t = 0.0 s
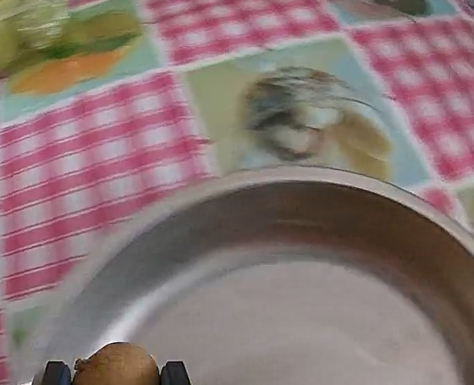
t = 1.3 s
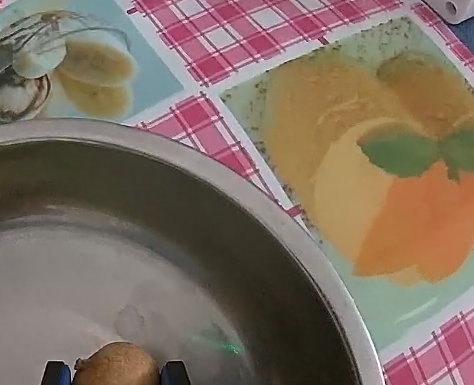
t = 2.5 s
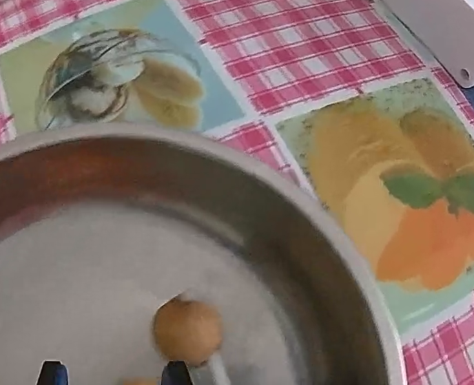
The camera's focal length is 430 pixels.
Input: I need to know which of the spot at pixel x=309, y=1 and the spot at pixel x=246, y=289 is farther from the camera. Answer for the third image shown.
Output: the spot at pixel x=309, y=1
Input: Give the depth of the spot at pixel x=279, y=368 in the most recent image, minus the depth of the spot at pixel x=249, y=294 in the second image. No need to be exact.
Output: 3cm
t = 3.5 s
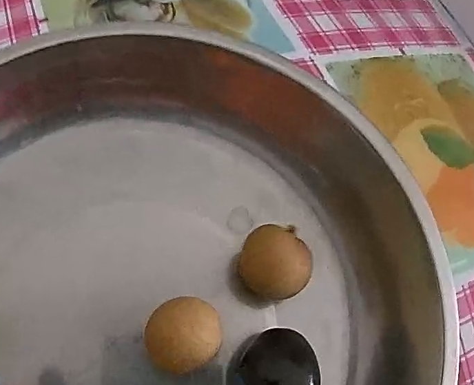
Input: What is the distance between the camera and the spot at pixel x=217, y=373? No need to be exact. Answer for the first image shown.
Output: 17cm
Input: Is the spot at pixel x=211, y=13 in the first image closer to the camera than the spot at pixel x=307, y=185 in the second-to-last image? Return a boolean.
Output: false
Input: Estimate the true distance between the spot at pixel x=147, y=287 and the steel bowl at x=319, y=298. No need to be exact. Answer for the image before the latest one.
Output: 7cm
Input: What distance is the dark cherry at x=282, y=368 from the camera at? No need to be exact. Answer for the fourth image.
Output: 12cm
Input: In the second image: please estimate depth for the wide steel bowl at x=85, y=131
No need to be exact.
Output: 13cm
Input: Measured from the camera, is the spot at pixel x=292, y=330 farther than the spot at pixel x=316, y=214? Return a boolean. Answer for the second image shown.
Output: false
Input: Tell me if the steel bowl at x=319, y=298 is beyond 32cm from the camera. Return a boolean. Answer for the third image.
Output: false
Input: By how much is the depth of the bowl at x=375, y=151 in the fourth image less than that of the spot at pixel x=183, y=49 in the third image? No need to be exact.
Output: 8cm
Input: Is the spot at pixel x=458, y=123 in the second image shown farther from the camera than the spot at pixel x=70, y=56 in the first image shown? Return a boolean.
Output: false
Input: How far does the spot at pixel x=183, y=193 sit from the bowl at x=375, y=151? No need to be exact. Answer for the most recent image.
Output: 7cm
